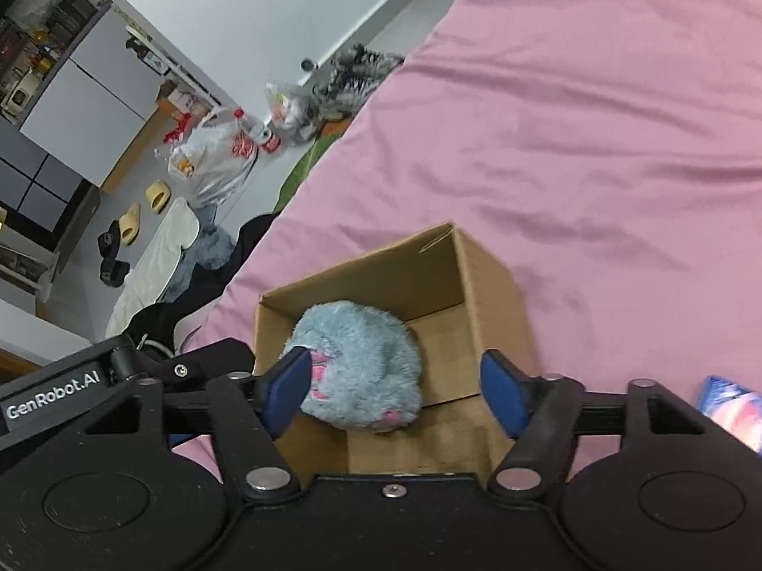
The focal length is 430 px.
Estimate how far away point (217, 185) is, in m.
1.316
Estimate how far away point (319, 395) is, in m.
0.255
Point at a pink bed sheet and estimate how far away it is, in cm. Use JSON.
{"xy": [615, 112], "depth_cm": 30.7}
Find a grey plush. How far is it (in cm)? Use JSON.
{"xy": [368, 385], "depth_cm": 25.1}
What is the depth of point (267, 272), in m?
0.430
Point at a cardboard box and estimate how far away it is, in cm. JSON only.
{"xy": [453, 437], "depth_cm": 26.5}
